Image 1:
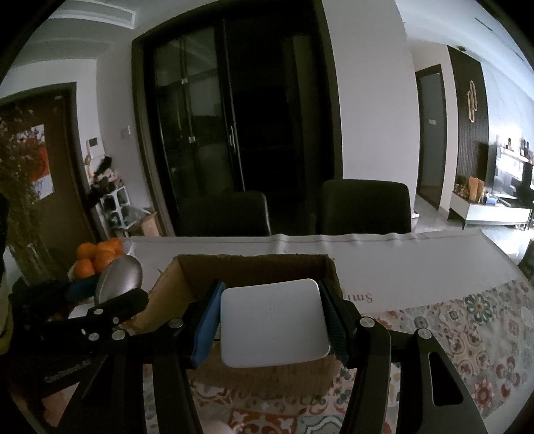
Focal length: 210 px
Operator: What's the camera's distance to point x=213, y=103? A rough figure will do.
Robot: It's 1.26 m away.
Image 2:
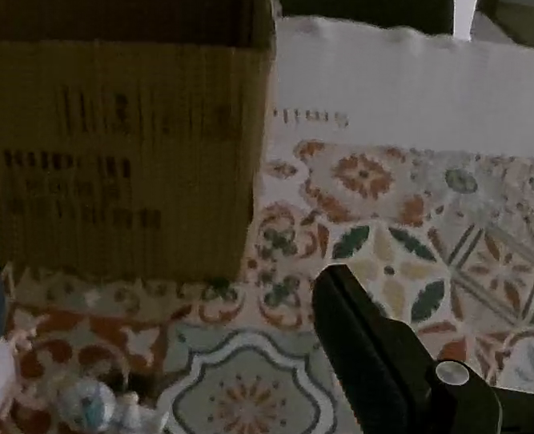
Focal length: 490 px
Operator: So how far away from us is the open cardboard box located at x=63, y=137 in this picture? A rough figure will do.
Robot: That's 0.21 m.
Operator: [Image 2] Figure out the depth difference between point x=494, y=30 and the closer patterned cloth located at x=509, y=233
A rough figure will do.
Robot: Roughly 2.58 m farther from the camera.
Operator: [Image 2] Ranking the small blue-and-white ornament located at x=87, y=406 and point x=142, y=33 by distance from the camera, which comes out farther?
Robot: I'd go with point x=142, y=33.
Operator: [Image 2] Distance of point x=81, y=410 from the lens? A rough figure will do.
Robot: Point x=81, y=410 sits about 0.19 m away.
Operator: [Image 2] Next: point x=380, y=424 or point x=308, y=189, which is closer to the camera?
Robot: Point x=380, y=424 is nearer.
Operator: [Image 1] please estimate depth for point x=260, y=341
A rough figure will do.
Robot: It's about 0.09 m away.
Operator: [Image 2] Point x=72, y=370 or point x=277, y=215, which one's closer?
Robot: That would be point x=72, y=370.
